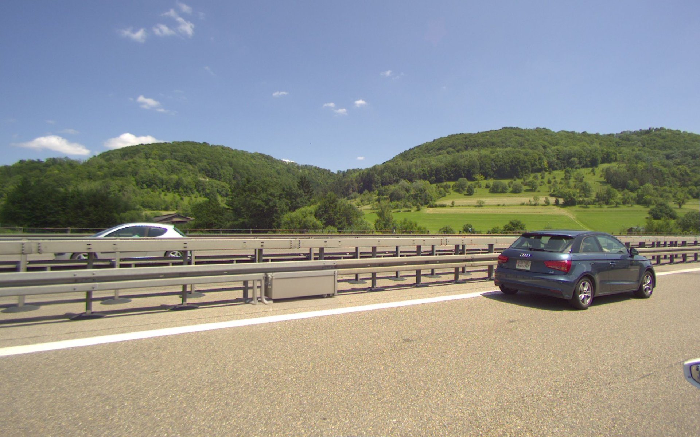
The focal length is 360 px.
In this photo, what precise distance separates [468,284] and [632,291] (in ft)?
10.7

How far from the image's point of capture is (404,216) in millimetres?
76357

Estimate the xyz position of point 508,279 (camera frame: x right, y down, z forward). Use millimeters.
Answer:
(2877, 1043, 6614)

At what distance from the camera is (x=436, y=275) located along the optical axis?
1056cm

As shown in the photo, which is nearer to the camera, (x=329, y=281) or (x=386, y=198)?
(x=329, y=281)

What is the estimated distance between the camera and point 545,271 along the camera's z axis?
20.5ft

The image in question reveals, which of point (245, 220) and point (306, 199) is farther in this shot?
point (245, 220)

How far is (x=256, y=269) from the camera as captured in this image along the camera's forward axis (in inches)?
258

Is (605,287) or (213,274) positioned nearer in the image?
(213,274)

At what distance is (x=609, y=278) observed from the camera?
7.20 m

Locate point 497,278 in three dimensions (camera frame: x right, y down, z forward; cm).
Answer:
(274, 103, 678)

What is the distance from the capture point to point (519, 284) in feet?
21.2

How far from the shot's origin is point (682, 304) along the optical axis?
6.92 meters

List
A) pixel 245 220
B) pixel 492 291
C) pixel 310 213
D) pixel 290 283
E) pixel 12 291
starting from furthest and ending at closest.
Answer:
pixel 245 220 → pixel 310 213 → pixel 290 283 → pixel 492 291 → pixel 12 291

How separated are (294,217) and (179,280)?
6019cm

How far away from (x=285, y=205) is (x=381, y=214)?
1998 centimetres

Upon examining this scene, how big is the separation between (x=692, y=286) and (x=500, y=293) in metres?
5.63

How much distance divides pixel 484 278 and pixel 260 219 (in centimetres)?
7316

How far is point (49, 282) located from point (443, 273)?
30.4 feet

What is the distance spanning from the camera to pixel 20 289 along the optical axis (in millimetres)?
4863

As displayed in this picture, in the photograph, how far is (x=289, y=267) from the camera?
6.95 meters

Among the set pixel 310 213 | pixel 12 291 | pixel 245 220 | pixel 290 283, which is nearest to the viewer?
pixel 12 291

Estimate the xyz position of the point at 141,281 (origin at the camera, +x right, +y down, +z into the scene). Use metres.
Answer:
(-3.29, 0.91, 5.61)
